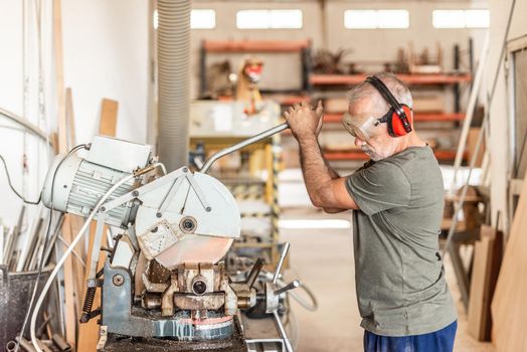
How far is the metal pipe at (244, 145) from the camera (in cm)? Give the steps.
Edges: (199, 169), (286, 122)
Physical span: about 29.3 cm
Span in the image = sqrt((286 - 199)^2 + (169 - 122)^2) = 99 px
Focal length: about 660 px
Depth = focal length * physical span / span in the image = 660 * 29.3 / 99 = 195.3 cm
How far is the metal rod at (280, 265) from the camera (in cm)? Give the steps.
Edges: (287, 241), (273, 283)
Physical span: about 13.4 cm
Span in the image = sqrt((287 - 273)^2 + (283 - 241)^2) = 44 px
Depth = focal length * physical span / span in the image = 660 * 13.4 / 44 = 201.0 cm
